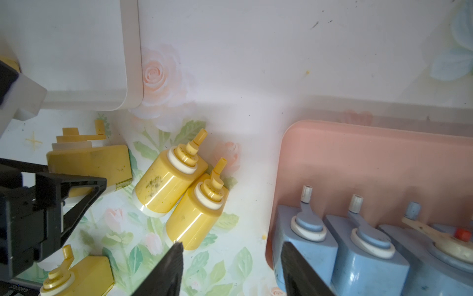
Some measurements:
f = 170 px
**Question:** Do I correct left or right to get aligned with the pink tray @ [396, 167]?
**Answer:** Right for the pink tray.

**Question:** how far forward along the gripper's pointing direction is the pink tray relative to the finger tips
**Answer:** About 12.2cm, forward only.

